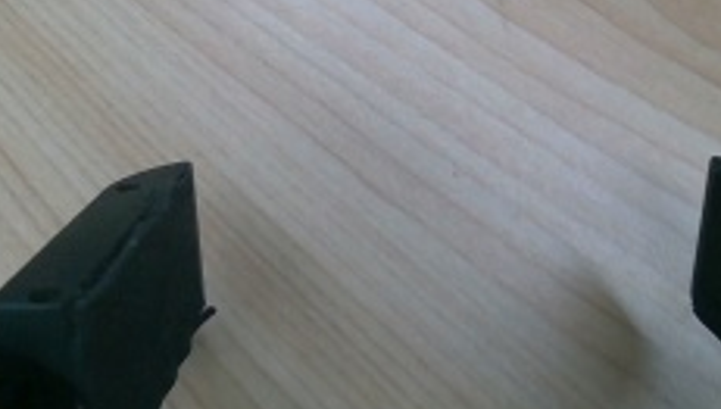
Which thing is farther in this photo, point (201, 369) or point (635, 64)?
point (635, 64)

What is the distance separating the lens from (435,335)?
0.112 metres

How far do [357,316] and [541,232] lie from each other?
1.38 inches

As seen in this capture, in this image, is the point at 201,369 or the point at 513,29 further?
the point at 513,29

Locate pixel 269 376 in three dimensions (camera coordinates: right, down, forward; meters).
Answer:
(-0.014, 0.027, 0.109)

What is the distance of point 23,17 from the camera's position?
0.126 meters

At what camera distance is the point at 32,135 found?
0.119 m

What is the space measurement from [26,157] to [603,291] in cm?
10.1

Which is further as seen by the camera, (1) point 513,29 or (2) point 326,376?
(1) point 513,29

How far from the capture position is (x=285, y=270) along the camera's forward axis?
0.114m

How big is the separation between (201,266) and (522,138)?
6.1cm

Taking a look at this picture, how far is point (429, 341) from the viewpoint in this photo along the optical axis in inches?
4.39

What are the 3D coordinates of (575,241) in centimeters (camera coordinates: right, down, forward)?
(3.8, 0.6, 11.8)

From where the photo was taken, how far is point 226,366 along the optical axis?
10.9cm

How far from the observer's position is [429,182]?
0.120m

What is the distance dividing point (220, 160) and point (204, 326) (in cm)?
2.8

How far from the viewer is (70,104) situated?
121mm

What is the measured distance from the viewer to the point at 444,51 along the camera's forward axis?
0.421 ft

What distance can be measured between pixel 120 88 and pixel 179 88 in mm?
10

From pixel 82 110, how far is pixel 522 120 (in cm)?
7.9

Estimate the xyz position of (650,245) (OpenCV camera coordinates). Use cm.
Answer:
(5.1, 0.7, 11.8)
